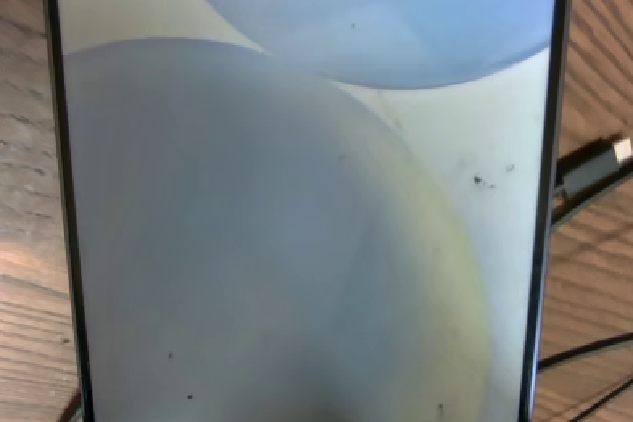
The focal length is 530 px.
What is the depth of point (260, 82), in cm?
7.4
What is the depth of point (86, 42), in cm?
7.4
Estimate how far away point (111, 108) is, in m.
0.076
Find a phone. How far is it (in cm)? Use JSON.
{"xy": [306, 129], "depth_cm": 7.5}
